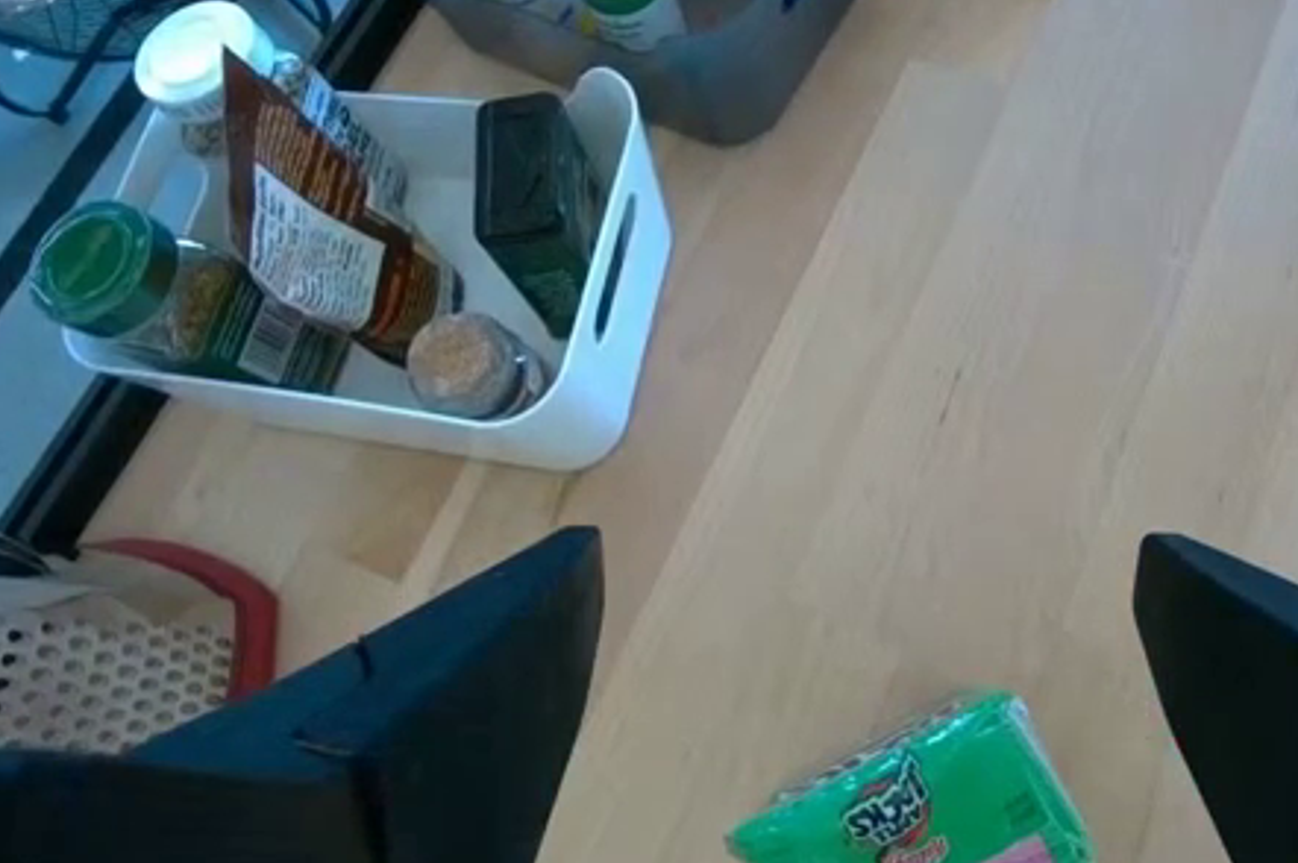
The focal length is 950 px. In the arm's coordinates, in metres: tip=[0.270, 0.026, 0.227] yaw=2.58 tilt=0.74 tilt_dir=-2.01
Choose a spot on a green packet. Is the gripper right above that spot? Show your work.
Green packet: pixel (914, 814)
Spot straight below the gripper: (888, 719)
Error right in the image ≈ 0.007 m
Error up in the image ≈ -0.030 m
Image right, in the arm's axes = (cos(yaw), sin(yaw)) = (cos(2.58), sin(2.58)) = (-0.846, 0.533)
Image up, in the arm's axes = (-sin(yaw), cos(yaw)) = (-0.533, -0.846)
Move = error right × image right + error up × image up = 0.007 × (-0.846, 0.533) + (-0.030) × (-0.533, -0.846) = (0.010, 0.029) m
Goal = tip + move = (0.270, 0.026) + (0.010, 0.029) = (0.280, 0.055) m
Length of the move = √(0.010² + 0.029²) = 0.031 m
Lined up (within 0.02 m)? 0.031 ≥ 0.02, so no
